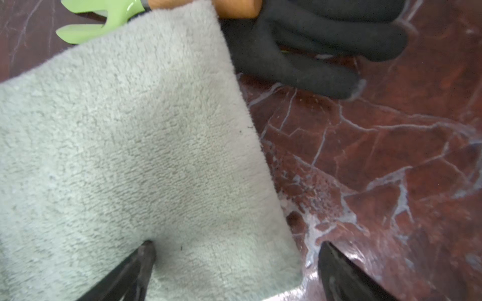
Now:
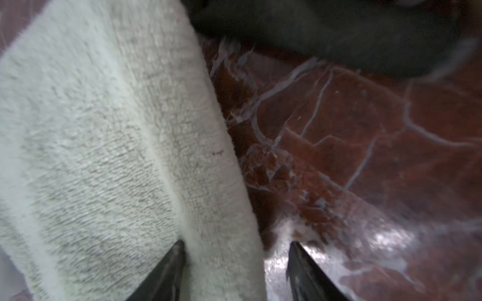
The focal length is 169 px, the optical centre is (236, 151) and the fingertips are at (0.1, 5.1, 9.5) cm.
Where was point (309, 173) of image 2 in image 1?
[287, 156]
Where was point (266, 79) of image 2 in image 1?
[254, 91]
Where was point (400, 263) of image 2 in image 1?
[352, 216]
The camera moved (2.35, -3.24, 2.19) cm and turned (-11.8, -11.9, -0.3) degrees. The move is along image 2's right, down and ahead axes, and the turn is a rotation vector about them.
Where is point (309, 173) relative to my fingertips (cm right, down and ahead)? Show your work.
In image 1: (287, 156)
Lens distortion: small
Without the rotation = (287, 156) rotated by (11.8, 11.9, 0.3) degrees = (330, 120)
Parallax in y = 120 - 173 = -53 px
Pixels from centre = 120 - 151 = -31 px
Depth = (focal length × move down - pixels from centre × move ahead) / parallax = (169 × (-3.24) - (-31) × 2.19) / (-53) = (-547.56 - (-67.89)) / (-53) = -479.67 / (-53) = 9.1 cm
Right of the camera = (x - centre x) × depth / focal length = (309 - 236) × 9.1 / 169 = 3.9 cm
Down from the camera = (y - centre y) × depth / focal length = (173 - 151) × 9.1 / 169 = 1.2 cm
Offset = (right, down, depth) - fingertips = (3.9, 1.2, 9.1) - (0.1, 5.1, 9.5) = (3.8, -3.9, -0.4) cm
Is that point where the fingertips would close? no
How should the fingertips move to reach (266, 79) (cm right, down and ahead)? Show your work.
In image 1: (254, 91)
Lens distortion: small
Without the rotation = (254, 91) rotated by (11.8, 11.9, 0.3) degrees = (295, 44)
Parallax in y = 44 - 79 = -35 px
Pixels from centre = 44 - 151 = -107 px
Depth = (focal length × move down - pixels from centre × move ahead) / parallax = (169 × (-3.24) - (-107) × 2.19) / (-35) = (-547.56 - (-234.33)) / (-35) = -313.23 / (-35) = 8.9 cm
Right of the camera ≈ 1.6 cm
Down from the camera ≈ -3.5 cm
Offset = (right, down, depth) - fingertips = (1.6, -3.5, 8.9) - (0.1, 5.1, 9.5) = (1.5, -8.6, -0.6) cm
Is that point where the fingertips would close? no
